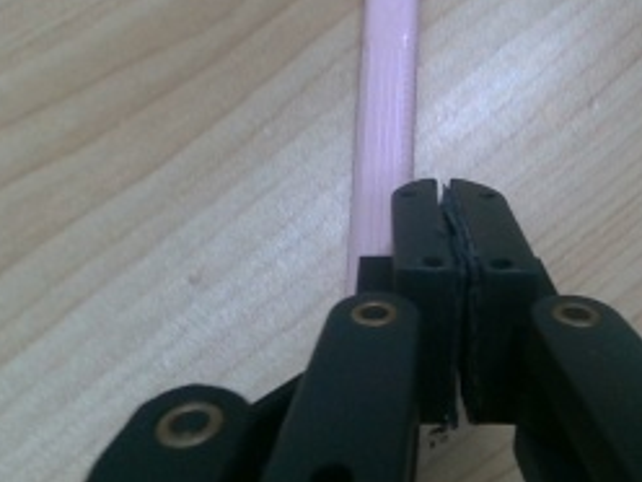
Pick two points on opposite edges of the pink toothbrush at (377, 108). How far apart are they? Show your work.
True size ≈ 1.2 cm
Edges: (357, 107), (411, 110)
Apparent size = sqrt((411 - 357)^2 + (110 - 107)^2) = 54 px
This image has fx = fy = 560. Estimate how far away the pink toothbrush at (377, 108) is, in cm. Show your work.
Distance = focal length * true size / apparent size = 560 * 1.2 / 54 = 12.4 cm
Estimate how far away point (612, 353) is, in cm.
6.8
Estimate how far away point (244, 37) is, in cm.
13.0
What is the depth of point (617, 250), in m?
0.125
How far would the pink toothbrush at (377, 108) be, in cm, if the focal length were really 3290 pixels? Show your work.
Distance = focal length * true size / apparent size = 3290 * 1.2 / 54 = 73.1 cm
